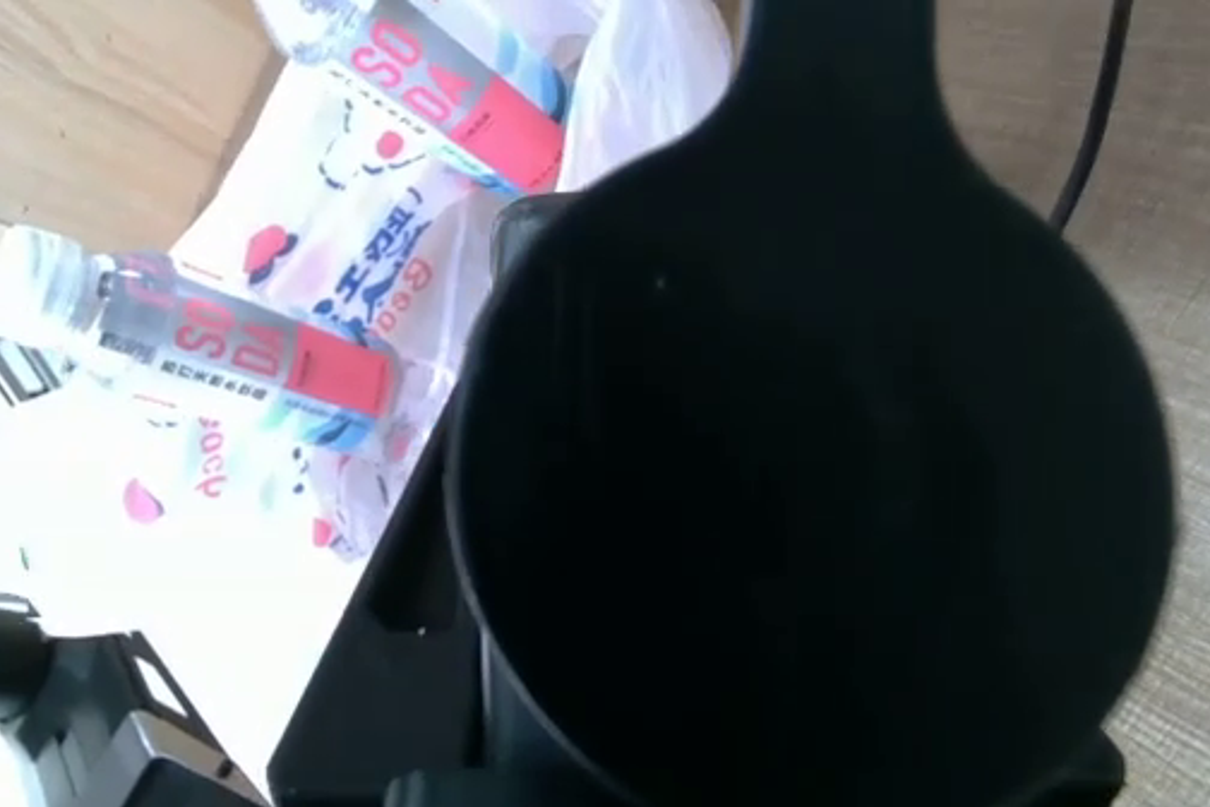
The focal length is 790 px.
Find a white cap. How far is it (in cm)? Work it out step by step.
Location: (34, 279)
Edge pixels: (20, 341), (54, 233)
Size in pixels = sqrt((54 - 20)^2 + (341 - 233)^2) = 113 px
Real size ≈ 4.0 cm
Depth = focal length * real size / size in pixels = 790 * 4.0 / 113 = 28.0 cm
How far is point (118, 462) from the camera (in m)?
0.345
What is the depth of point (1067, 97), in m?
0.260
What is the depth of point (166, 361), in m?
0.291
